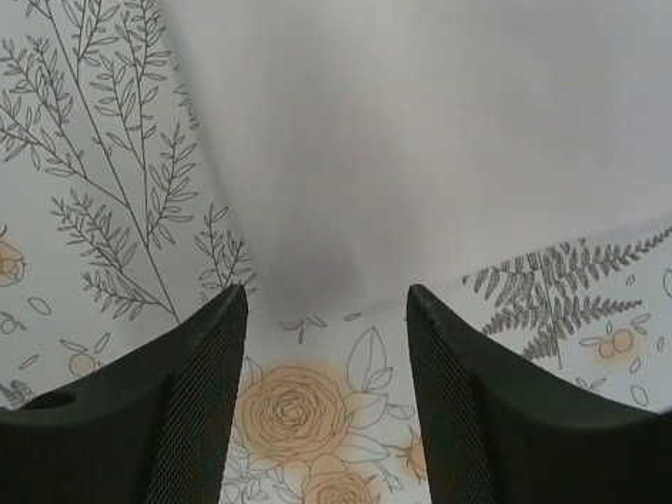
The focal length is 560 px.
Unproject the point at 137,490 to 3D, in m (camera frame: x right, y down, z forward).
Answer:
(-0.024, 0.029, 0.069)

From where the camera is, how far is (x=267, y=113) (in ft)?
0.584

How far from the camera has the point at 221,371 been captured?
0.116 m

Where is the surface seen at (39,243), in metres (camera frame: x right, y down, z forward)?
(-0.100, -0.003, 0.186)

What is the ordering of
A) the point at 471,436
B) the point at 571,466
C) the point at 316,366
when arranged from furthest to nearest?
the point at 316,366, the point at 471,436, the point at 571,466

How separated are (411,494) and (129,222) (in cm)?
14.7

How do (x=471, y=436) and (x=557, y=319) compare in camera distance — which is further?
(x=557, y=319)

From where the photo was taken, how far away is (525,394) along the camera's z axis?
0.079 metres

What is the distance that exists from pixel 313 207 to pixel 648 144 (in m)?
0.115

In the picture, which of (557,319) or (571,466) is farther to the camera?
(557,319)

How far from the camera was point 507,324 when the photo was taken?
20.3cm

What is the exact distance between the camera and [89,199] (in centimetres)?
18.3

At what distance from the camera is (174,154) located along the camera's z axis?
0.180 m

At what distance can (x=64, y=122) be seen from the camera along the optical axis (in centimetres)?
17.5

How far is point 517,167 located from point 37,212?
160 millimetres

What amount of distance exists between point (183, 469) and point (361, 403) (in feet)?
0.417

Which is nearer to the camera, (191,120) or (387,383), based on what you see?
(191,120)

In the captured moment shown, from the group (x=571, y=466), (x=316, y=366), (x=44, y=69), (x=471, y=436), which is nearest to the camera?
(x=571, y=466)

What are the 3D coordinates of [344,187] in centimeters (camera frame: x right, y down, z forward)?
(0.3, -2.1, 18.6)

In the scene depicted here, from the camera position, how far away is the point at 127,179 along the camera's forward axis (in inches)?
7.14

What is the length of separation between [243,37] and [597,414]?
0.147 metres

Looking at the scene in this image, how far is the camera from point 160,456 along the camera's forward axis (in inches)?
3.01

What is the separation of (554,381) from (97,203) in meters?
0.152
